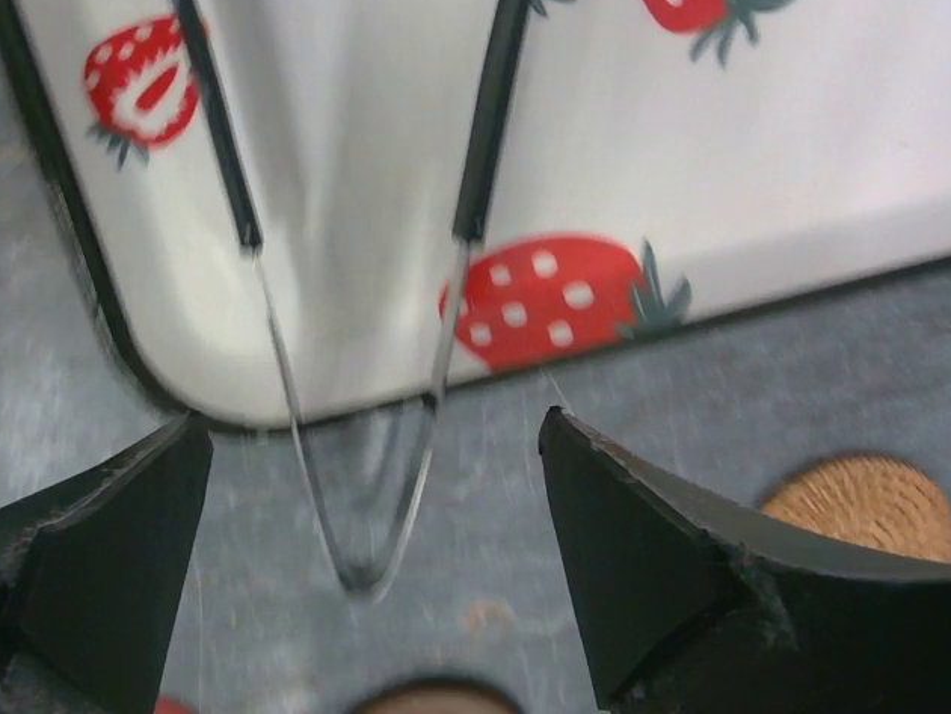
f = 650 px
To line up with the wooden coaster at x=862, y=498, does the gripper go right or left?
right
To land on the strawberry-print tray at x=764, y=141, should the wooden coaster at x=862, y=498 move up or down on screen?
up
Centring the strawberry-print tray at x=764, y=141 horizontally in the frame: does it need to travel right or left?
left
